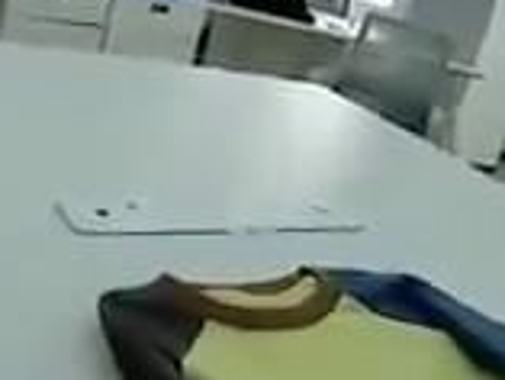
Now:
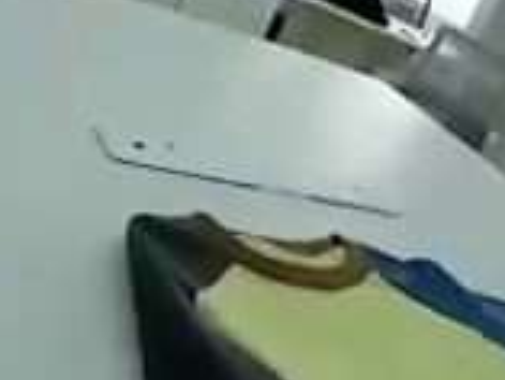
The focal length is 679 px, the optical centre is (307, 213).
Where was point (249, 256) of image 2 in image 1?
[219, 309]
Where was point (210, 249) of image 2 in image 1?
[181, 311]
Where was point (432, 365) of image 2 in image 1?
[423, 379]
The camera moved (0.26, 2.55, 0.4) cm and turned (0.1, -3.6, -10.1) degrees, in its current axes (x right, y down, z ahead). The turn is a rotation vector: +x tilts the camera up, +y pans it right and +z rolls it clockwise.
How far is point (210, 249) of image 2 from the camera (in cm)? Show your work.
Same point in image 1: (181, 311)
Lens distortion: small
Without the rotation = (181, 311) rotated by (-0.1, 3.6, 10.1) degrees = (209, 292)
Shift in y = 292 - 249 = 43 px
Pixels from centre = 292 - 213 = 79 px
Depth = (focal length × move down - pixels from centre × move ahead) / shift = (679 × 2.55 - 79 × 0.4) / 43 = (1731.45 - 31.6) / 43 = 1699.85 / 43 = 39.5 cm
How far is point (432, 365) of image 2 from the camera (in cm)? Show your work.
Same point in image 1: (423, 379)
Lens distortion: too large to triangulate
Depth by eye ≈ 40.0 cm
